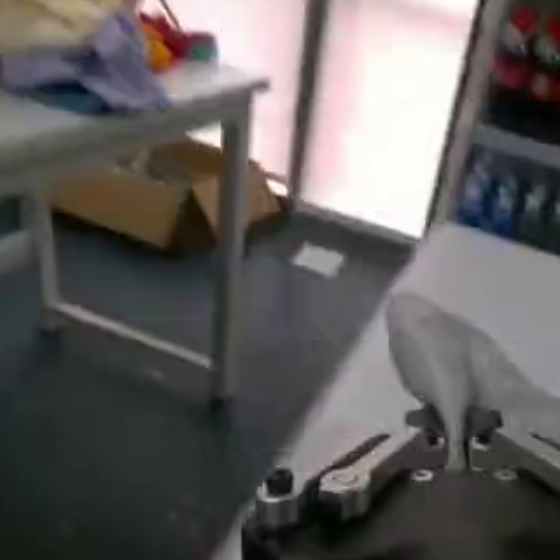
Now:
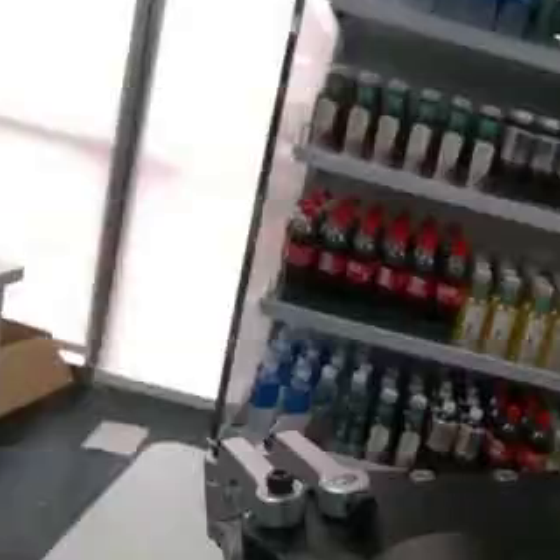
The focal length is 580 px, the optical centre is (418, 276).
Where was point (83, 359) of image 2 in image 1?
[286, 190]
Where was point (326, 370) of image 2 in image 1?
[530, 199]
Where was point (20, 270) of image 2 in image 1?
[266, 81]
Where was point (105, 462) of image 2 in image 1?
[309, 279]
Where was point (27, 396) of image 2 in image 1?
[245, 217]
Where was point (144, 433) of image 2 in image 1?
[341, 257]
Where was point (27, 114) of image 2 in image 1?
out of view
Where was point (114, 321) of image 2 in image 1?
[311, 153]
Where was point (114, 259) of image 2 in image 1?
[311, 92]
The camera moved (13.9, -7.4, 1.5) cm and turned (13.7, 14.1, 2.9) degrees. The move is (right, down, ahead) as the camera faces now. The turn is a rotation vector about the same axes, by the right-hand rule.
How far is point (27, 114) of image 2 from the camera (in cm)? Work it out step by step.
Same point in image 1: out of view, so can't triangulate
Estimated depth ≈ 187.3 cm
